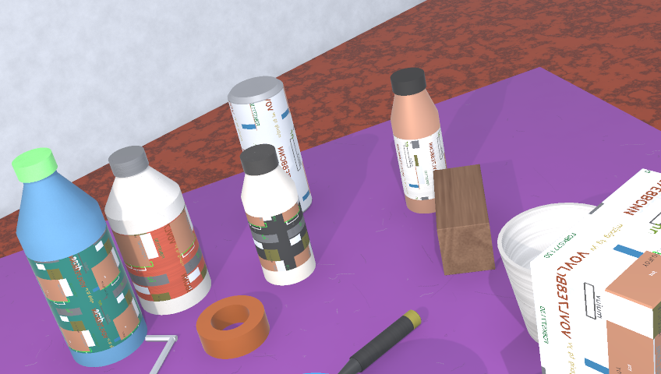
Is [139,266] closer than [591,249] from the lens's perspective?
No

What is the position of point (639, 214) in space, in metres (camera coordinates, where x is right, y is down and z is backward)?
(0.161, 0.014, -0.449)

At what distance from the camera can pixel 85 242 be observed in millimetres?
655

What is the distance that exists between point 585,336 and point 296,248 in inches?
13.48

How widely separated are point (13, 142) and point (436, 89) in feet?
4.74

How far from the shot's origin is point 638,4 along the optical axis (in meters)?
3.34

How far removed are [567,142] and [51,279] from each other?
0.50 metres

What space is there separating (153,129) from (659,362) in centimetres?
288.1

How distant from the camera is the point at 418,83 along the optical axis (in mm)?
745

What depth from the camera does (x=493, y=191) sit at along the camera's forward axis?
31.88 inches

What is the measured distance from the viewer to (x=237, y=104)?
0.78 metres

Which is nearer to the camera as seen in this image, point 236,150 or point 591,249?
point 591,249

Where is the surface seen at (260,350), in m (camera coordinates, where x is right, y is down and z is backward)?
(-0.055, 0.129, -0.679)

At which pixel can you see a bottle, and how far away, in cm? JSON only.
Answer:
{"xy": [76, 263], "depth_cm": 65.6}

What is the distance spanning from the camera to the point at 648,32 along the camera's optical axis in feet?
10.18

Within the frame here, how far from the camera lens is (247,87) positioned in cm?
79.6

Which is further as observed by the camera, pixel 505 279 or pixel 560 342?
pixel 505 279

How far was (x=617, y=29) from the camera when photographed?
317.4cm
